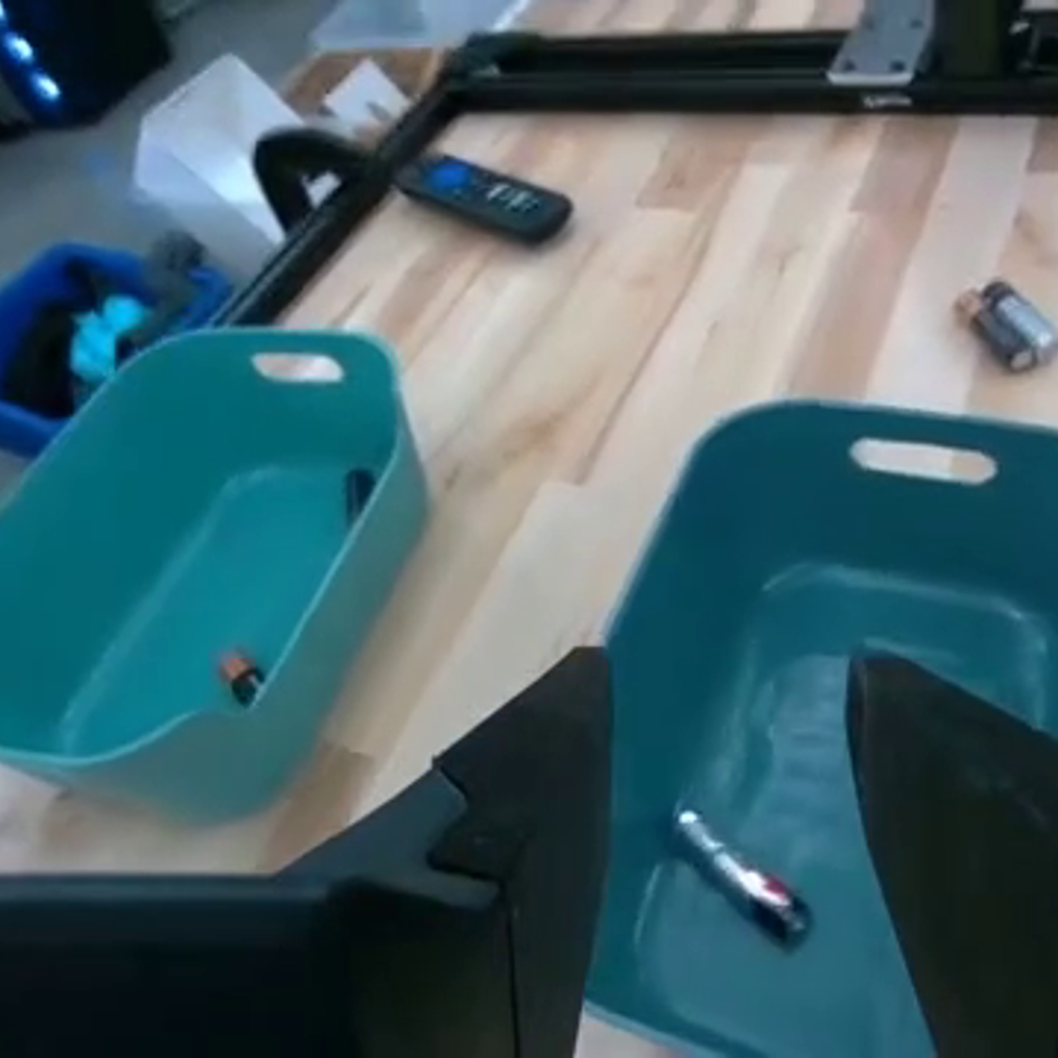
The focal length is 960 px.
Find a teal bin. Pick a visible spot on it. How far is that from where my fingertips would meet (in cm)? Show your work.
Where the fingertips would meet: at (729, 704), depth ≈ 11.0 cm
Teal bin: at (204, 533), depth ≈ 46.2 cm
Ahead = object depth - fingertip depth = 46.2 - 11.0 = 35.2 cm
Right of the fingertips ≈ -22.3 cm
Down from the fingertips ≈ -2.1 cm
Straight-line distance = √(ahead² + right² + down²) = √(35.2² + (-22.3)² + (-2.1)²) = 41.7 cm
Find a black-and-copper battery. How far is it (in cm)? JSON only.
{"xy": [1006, 321], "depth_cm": 43.3}
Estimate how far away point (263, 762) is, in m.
0.345
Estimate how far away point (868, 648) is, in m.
0.353
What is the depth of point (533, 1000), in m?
0.071
